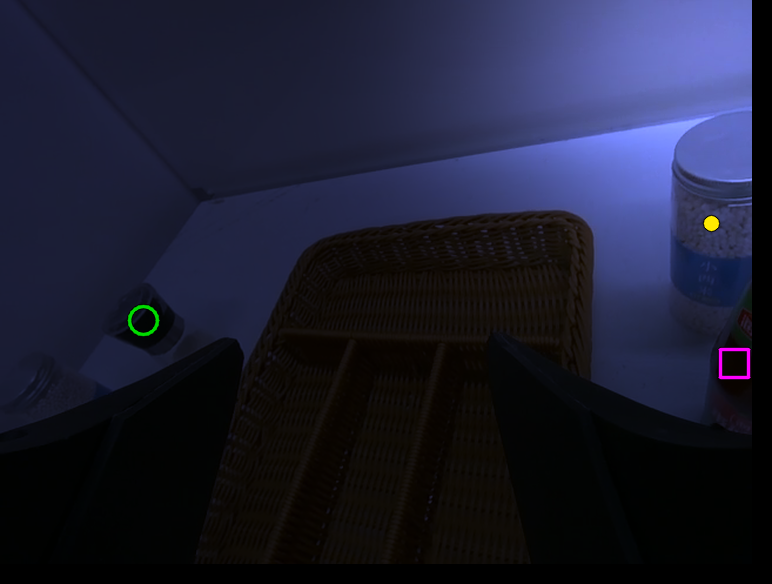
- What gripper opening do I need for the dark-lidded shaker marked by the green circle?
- The real-world width of the dark-lidded shaker marked by the green circle is close to 7.1cm.
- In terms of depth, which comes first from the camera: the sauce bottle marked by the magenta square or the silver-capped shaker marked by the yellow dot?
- Between the sauce bottle marked by the magenta square and the silver-capped shaker marked by the yellow dot, the lens is nearest to the sauce bottle.
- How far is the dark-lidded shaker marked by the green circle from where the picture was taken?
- The dark-lidded shaker marked by the green circle sits 44.5cm from the camera.
